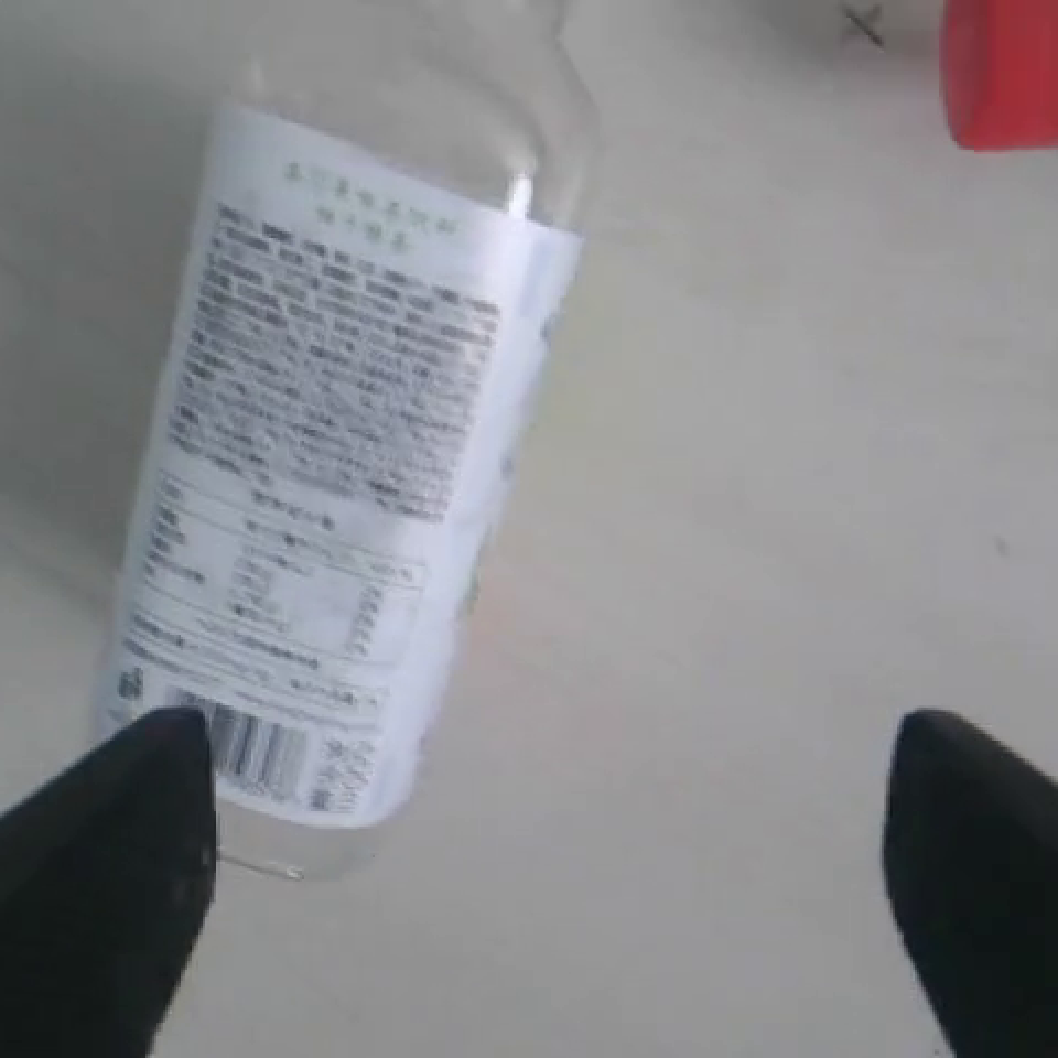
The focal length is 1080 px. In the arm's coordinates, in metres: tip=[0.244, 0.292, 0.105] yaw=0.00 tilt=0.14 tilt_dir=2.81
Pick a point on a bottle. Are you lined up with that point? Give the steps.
Bottle: pixel (386, 243)
Going straight down, the gripper lands at: (624, 474)
Gap right in the picture ~ -0.035 m
Gap up in the picture ~ 0.053 m
Picture right, in the arm's axes = (cos(yaw), sin(yaw)) = (cos(0.00), sin(0.00)) = (1.000, 0.000)
Picture up, in the arm's axes = (-sin(yaw), cos(yaw)) = (0.000, 1.000)
Move = gap right * picture right + gap up * picture up = -0.035 * (1.000, 0.000) + 0.053 * (0.000, 1.000) = (-0.035, 0.053) m
Target = tip + move = (0.244, 0.292) + (-0.035, 0.053) = (0.209, 0.345) m
Distance to move = sqrt((-0.035)**2 + 0.053**2) = 0.064 m
Lined up (within 0.02 m)? 0.064 >= 0.02, so no
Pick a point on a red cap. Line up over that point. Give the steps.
Red cap: pixel (1023, 60)
Going straight down, the gripper lands at: (624, 474)
Gap right in the picture ~ 0.060 m
Gap up in the picture ~ 0.082 m
Picture right, in the arm's axes = (cos(yaw), sin(yaw)) = (cos(0.00), sin(0.00)) = (1.000, 0.000)
Picture up, in the arm's axes = (-sin(yaw), cos(yaw)) = (0.000, 1.000)
Move = gap right * picture right + gap up * picture up = 0.060 * (1.000, 0.000) + 0.082 * (0.000, 1.000) = (0.060, 0.082) m
Target = tip + move = (0.244, 0.292) + (0.060, 0.082) = (0.304, 0.374) m
Distance to move = sqrt(0.060**2 + 0.082**2) = 0.102 m
Lined up to begin with (within 0.02 m)? 0.102 >= 0.02, so no
